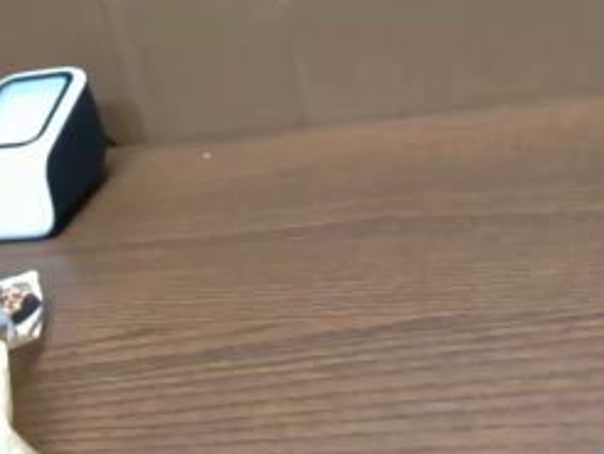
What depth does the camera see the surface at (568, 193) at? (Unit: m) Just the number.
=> 0.483
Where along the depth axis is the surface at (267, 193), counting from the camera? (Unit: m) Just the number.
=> 0.567
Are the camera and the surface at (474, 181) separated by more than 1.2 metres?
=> No
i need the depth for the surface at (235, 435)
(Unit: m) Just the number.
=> 0.371
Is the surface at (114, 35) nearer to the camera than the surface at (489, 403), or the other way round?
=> surface at (489, 403)
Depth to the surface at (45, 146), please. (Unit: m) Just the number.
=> 0.560
